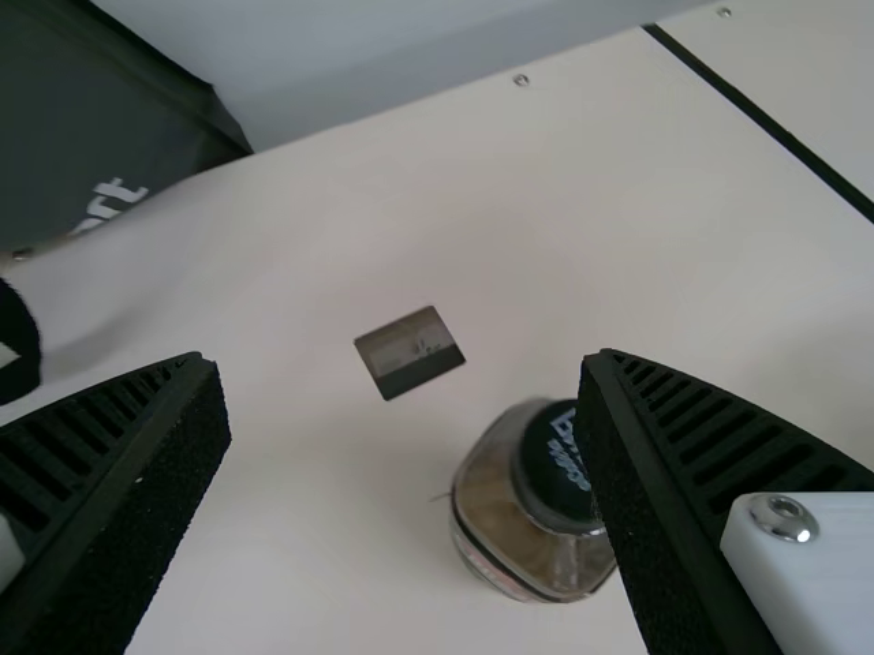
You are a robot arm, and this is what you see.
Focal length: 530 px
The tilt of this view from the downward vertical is 28 deg.
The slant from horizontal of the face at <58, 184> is 68 deg.
